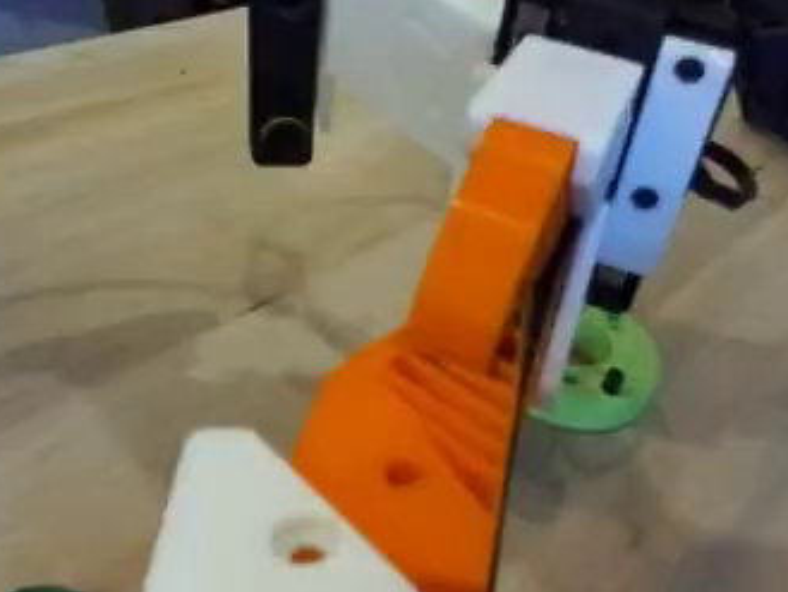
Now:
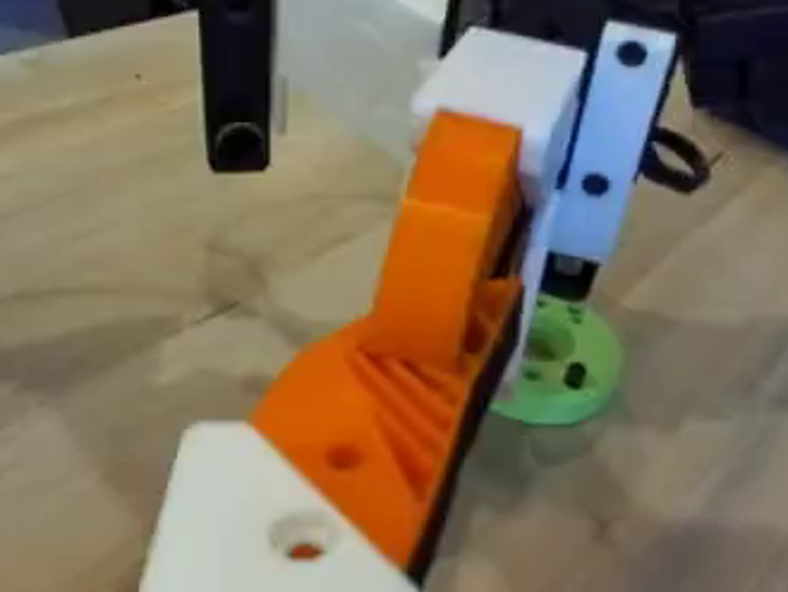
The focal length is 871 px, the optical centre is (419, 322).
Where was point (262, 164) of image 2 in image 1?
[305, 159]
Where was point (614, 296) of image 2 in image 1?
[652, 305]
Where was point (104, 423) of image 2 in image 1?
[146, 410]
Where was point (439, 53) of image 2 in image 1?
[494, 59]
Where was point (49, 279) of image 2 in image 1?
[95, 267]
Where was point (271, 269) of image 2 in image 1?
[310, 266]
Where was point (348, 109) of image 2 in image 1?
[402, 108]
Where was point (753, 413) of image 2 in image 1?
out of view
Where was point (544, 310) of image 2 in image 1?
[586, 318]
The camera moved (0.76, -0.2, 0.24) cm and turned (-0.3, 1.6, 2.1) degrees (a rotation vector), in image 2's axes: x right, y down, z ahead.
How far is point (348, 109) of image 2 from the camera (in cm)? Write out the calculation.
Match in image 1: (402, 108)
Lens distortion: small
Without the rotation = (402, 108) rotated by (0.3, -1.6, -2.1) degrees = (370, 104)
Shift in x = 370 − 348 = 22 px
Pixels from centre = 370 − 419 = -49 px
Depth = (focal length × move right − pixels from centre × move ahead) ÷ shift = (871 × 0.76 − (-49) × 0.24) ÷ 22 = (661.96 − (-11.76)) ÷ 22 = 673.72 ÷ 22 = 30.6 cm
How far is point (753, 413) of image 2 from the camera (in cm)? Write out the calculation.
Match in image 1: out of view, so can't triangulate
Estimated depth ≈ 44.0 cm
